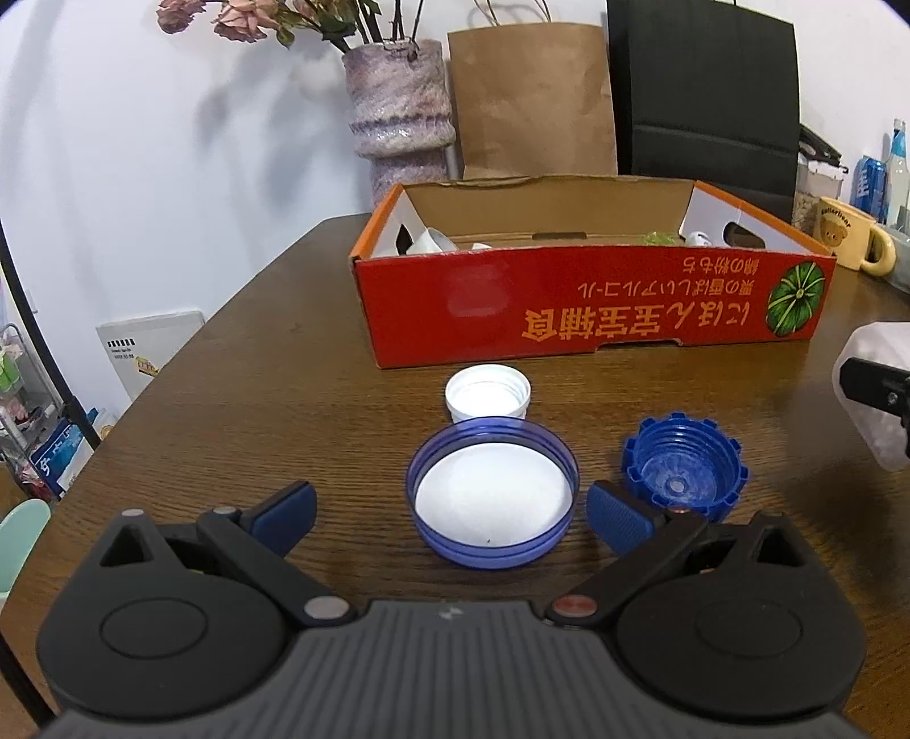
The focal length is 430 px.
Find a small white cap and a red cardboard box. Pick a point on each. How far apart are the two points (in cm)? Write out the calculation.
Small white cap: at (478, 391), depth ≈ 20.4 cm
Red cardboard box: at (573, 278), depth ≈ 21.5 cm
Gap in the image plane ≈ 7.9 cm
Depth gap = 21.5 − 20.4 = 1.1 cm
Total distance = √(gap in the image plane² + depth gap²) = √(7.9² + 1.1²) = 8.0 cm
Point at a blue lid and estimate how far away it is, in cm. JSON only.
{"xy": [681, 460], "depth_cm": 16.3}
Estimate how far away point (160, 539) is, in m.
0.07
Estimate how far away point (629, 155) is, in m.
0.43
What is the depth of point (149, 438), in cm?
22.0
